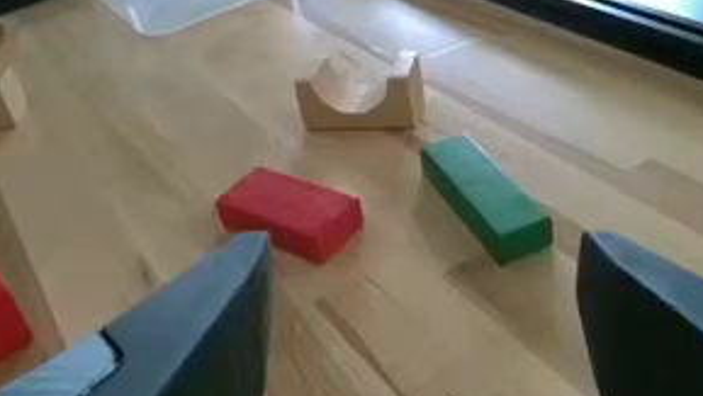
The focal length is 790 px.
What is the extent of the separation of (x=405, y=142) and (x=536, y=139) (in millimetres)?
65

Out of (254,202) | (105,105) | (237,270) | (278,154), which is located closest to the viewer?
(237,270)

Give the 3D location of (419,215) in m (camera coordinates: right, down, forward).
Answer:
(0.030, 0.007, 0.353)

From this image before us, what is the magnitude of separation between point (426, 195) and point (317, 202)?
5.2 cm

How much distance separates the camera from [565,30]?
47.1 centimetres

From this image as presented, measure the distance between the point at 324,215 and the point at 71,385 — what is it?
0.274 metres

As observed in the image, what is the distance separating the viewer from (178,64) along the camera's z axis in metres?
0.527

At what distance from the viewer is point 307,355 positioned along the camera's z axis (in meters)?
0.298

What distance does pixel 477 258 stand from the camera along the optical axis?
0.325 metres

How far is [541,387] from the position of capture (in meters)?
0.269

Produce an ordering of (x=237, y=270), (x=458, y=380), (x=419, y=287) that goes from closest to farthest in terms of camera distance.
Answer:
(x=237, y=270) → (x=458, y=380) → (x=419, y=287)

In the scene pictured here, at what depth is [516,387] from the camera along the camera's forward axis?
0.270 metres

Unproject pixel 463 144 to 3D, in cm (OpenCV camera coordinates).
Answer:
(5.2, -2.5, 36.4)

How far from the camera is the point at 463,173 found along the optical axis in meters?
0.347

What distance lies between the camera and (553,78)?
1.399 feet

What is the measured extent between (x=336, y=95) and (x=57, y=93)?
0.211m

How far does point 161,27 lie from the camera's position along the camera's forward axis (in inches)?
22.26

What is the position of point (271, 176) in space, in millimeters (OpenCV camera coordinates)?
(-37, -11, 371)

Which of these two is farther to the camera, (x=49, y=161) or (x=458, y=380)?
(x=49, y=161)

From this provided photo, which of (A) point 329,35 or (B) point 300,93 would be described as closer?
(B) point 300,93

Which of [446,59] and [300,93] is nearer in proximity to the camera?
[300,93]

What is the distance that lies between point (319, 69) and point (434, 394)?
204 mm

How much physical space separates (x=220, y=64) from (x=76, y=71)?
0.354 ft
